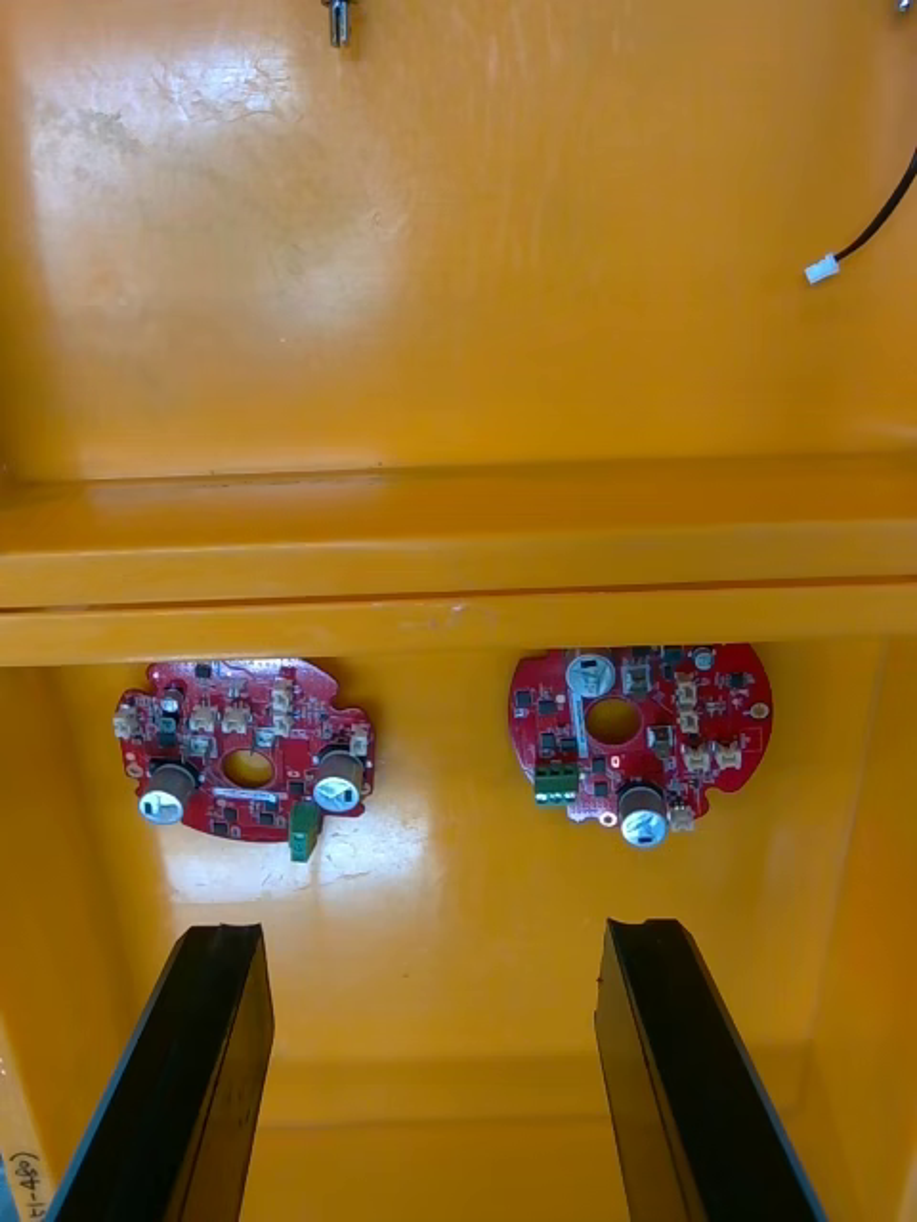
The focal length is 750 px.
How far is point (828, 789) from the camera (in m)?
0.287
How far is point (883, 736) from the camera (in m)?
0.271
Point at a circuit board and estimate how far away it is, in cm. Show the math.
Pixel: (247, 749)
Opposite edges: (123, 755), (374, 747)
Apparent size = sqrt((374 - 123)**2 + (755 - 747)**2) = 251 px
Actual size ~ 9.1 cm
Distance from the camera = focal length * actual size / apparent size = 750 * 9.1 / 251 = 27.2 cm
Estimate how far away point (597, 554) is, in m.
0.187
